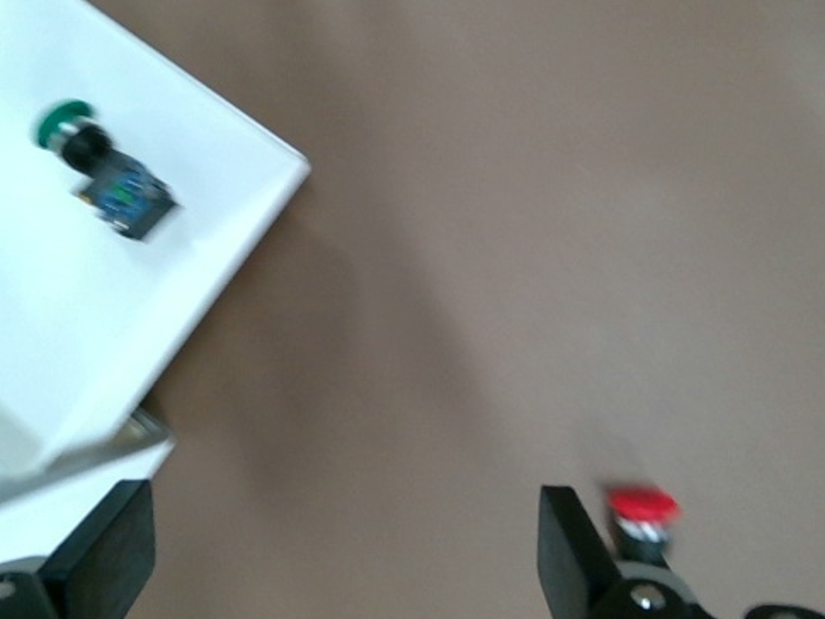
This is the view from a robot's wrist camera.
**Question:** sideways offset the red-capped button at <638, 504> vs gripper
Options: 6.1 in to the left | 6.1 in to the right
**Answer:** 6.1 in to the right

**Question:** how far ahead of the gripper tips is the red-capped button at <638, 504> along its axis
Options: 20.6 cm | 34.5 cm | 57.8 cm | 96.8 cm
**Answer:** 20.6 cm

